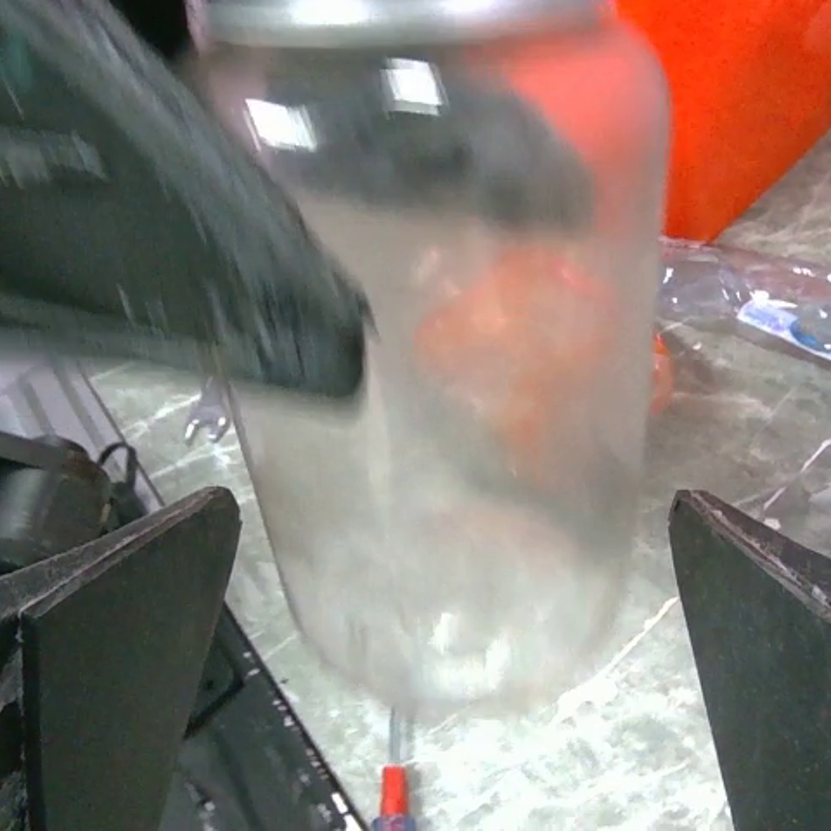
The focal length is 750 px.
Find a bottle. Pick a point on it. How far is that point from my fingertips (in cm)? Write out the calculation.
Where the fingertips would meet: at (453, 506), depth ≈ 14.9 cm
Bottle: at (797, 303), depth ≈ 42.0 cm
Ahead = object depth - fingertip depth = 42.0 - 14.9 = 27.1 cm
Right of the fingertips ≈ 18.2 cm
Down from the fingertips ≈ -7.9 cm
Straight-line distance = √(ahead² + right² + down²) = √(27.1² + 18.2² + (-7.9)²) = 33.6 cm
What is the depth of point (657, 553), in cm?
40.6
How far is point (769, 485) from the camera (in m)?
0.409
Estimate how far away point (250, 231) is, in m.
0.079
